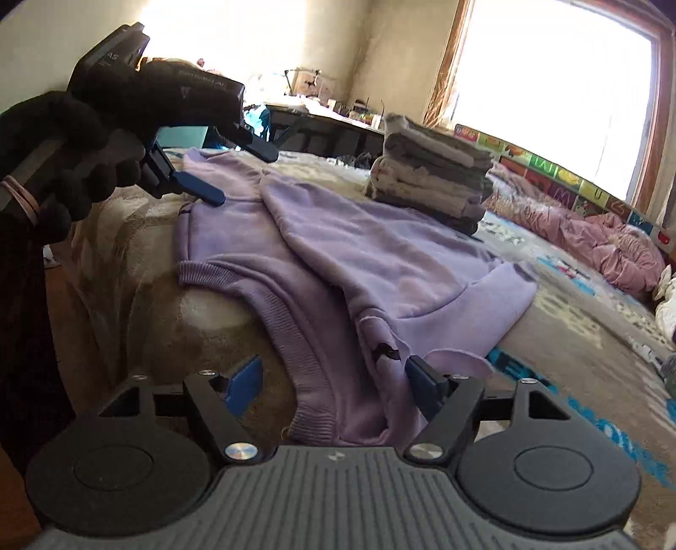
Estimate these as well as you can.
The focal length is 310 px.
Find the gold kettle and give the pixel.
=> not visible
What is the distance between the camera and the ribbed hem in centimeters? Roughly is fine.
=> 17
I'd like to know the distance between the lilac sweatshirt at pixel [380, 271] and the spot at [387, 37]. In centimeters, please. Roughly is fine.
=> 251
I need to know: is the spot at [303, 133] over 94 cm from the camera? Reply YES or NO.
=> YES
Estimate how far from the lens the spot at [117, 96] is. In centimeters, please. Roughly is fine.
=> 14
